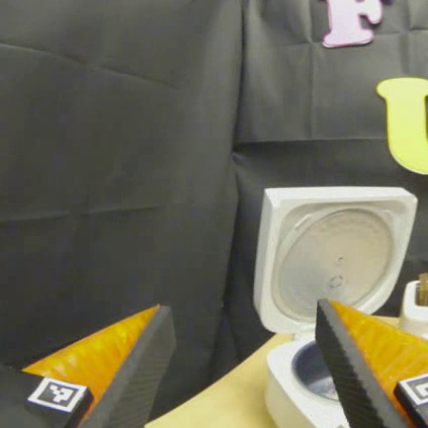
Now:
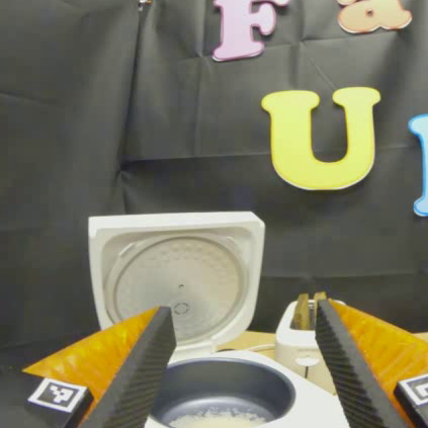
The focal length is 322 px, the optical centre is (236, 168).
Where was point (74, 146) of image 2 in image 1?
[191, 127]
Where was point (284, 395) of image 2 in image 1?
hidden
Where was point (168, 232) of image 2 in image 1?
[343, 203]
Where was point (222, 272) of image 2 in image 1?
[376, 245]
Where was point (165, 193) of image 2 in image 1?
[281, 176]
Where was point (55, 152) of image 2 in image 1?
[173, 132]
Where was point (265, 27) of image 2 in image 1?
[373, 16]
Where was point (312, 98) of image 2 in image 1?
[425, 86]
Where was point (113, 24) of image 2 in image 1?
[218, 9]
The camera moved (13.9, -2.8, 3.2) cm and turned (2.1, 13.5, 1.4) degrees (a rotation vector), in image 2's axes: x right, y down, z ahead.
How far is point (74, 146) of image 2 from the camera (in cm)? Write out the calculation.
Same point in image 1: (191, 127)
Lens distortion: too large to triangulate
Estimated depth ≈ 97.8 cm
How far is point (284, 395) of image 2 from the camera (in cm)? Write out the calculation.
Same point in image 1: hidden, so can't triangulate
Estimated depth ≈ 36.0 cm
